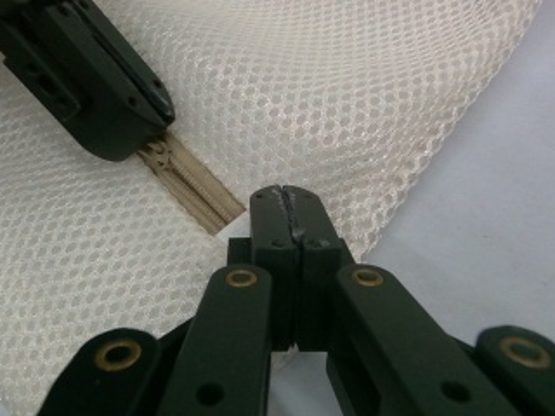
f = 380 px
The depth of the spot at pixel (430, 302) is 0.105 meters.
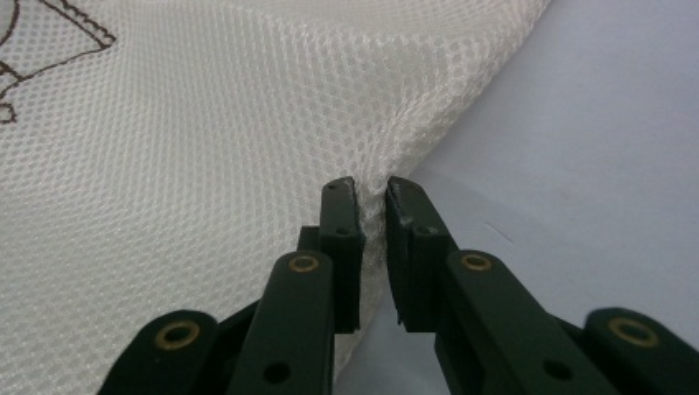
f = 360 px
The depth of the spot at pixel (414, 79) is 0.113 meters.
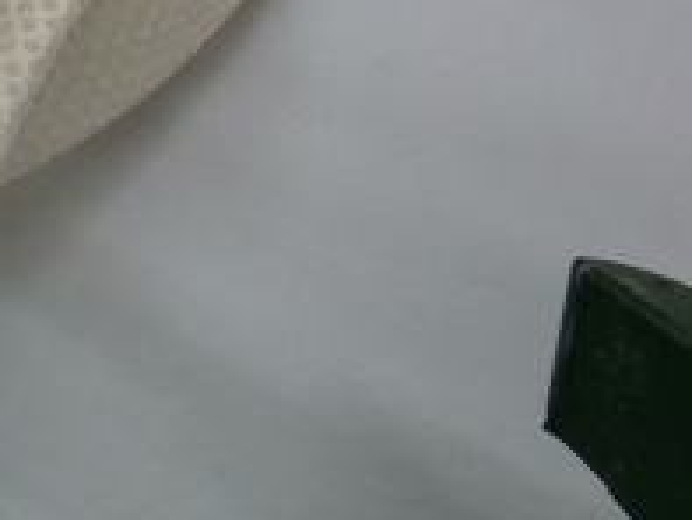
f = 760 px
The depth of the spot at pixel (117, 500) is 0.128 meters.
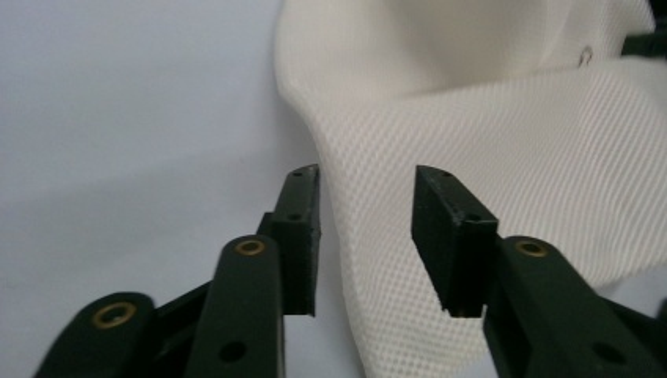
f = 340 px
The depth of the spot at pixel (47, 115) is 0.158 meters.
